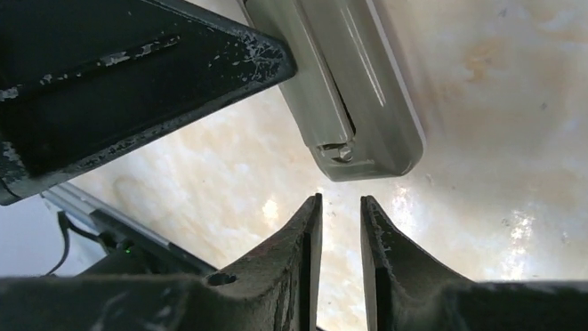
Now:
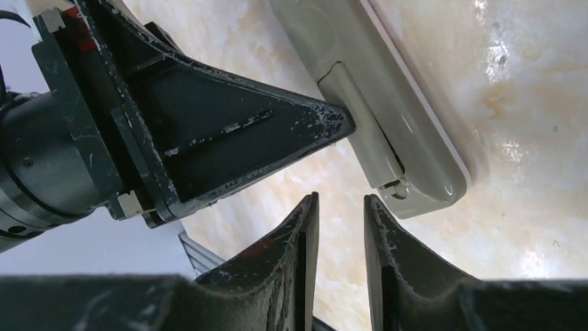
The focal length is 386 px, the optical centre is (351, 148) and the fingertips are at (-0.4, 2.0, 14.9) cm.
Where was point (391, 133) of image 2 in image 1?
[344, 84]
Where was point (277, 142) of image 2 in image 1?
[187, 84]
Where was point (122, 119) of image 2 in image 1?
out of view
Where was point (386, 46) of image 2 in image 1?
out of view
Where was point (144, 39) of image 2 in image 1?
out of view
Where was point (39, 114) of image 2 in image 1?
out of view
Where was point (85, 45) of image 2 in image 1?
out of view
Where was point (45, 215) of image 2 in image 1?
out of view
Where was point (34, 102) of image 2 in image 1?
out of view
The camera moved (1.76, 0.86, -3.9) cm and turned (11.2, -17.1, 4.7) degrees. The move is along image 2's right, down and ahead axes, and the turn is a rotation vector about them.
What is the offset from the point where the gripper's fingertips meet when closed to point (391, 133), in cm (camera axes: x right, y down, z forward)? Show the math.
Match in image 1: (344, 84)
Lens distortion: small
With the camera's turn undone = (344, 84) rotated by (-11.2, 17.1, -4.7) degrees = (459, 155)
Shift in x = 459 - 391 = 68 px
Pixels from centre = 459 - 351 = 108 px
Depth = (focal length * move right - pixels from centre * move ahead) / shift = (386 * 1.76 - 108 * (-3.9)) / 68 = (679.36 - (-421.2)) / 68 = 1100.56 / 68 = 16.2 cm
Right of the camera = (x - centre x) * depth / focal length = (391 - 351) * 16.2 / 386 = 1.7 cm
Down from the camera = (y - centre y) * depth / focal length = (133 - 148) * 16.2 / 386 = -0.6 cm
From the fingertips = (right, down, depth) - fingertips = (1.7, -0.6, 16.2) - (-0.4, 2.0, 14.9) = (2.1, -2.6, 1.3) cm
Between the fingers? no
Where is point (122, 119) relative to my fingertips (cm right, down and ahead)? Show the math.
Match in image 1: out of view, so can't triangulate
Estimated depth: about 14.9 cm
Right of the camera: about -9.0 cm
Down from the camera: about -1.1 cm
From the fingertips = (right, down, depth) - fingertips = (-9.0, -1.1, 14.9) - (-0.4, 2.0, 14.9) = (-8.6, -3.1, 0.0) cm
Between the fingers? no
